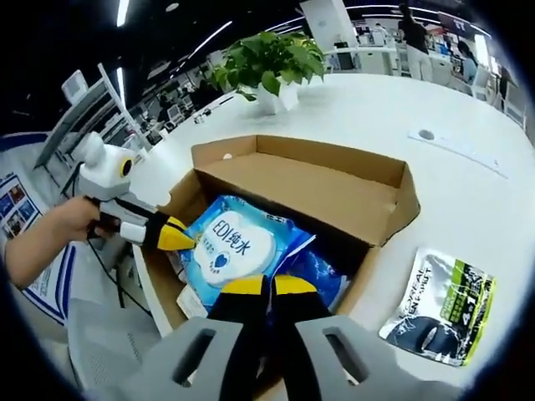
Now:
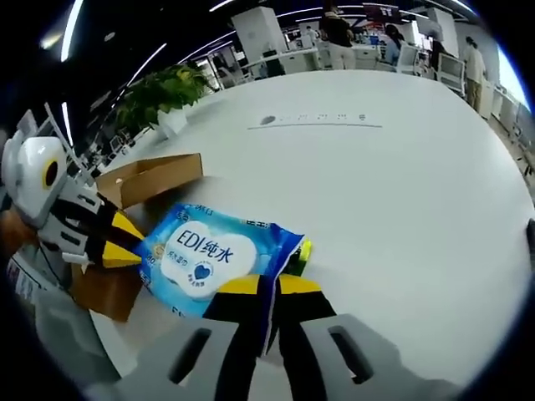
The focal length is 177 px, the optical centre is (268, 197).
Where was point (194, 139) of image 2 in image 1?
[332, 125]
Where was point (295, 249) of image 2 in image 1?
moved
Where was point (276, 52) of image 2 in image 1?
[347, 44]
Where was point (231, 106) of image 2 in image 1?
[357, 97]
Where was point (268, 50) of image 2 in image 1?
[339, 41]
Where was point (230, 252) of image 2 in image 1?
moved
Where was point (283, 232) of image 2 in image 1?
moved
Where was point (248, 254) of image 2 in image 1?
moved
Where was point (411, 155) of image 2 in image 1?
out of view
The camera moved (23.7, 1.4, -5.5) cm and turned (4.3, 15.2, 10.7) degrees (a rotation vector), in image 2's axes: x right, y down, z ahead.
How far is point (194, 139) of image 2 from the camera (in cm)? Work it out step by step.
Match in image 1: (332, 125)
Lens distortion: too large to triangulate
Estimated depth ~ 47.0 cm
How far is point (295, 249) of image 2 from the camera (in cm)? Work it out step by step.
Match in image 1: it moved, so can't triangulate
Estimated depth ~ 12.4 cm
